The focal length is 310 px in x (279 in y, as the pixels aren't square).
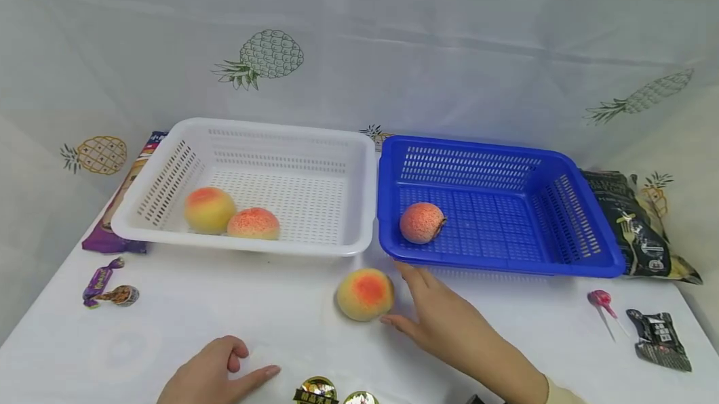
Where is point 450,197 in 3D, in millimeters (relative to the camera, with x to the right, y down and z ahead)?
(178, -10, 605)

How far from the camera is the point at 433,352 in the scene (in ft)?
1.085

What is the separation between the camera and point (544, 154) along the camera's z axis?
564 millimetres

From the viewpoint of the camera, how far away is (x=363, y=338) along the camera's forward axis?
438mm

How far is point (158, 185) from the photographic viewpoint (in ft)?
1.546

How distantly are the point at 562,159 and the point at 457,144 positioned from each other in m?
0.184

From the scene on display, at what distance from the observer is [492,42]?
425mm

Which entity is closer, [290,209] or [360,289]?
[360,289]

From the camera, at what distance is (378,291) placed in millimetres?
407

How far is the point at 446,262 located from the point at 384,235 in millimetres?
91

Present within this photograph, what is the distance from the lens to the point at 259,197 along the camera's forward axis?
56.8 centimetres

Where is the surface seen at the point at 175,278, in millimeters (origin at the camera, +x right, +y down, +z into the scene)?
(-281, 131, 472)

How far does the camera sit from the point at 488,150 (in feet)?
1.899

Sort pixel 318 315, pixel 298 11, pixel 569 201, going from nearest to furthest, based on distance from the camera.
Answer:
pixel 298 11, pixel 318 315, pixel 569 201

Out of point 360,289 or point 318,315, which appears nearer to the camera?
point 360,289

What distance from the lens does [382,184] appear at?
48.9 cm

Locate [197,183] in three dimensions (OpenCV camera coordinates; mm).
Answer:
(-297, -38, 566)

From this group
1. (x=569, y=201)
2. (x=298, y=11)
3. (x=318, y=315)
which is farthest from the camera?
(x=569, y=201)

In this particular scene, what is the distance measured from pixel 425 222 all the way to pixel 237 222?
0.284m

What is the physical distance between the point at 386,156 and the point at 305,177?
17.6cm

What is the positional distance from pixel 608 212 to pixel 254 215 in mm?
598

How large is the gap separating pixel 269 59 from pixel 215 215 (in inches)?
10.94

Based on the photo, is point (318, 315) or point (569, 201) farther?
point (569, 201)
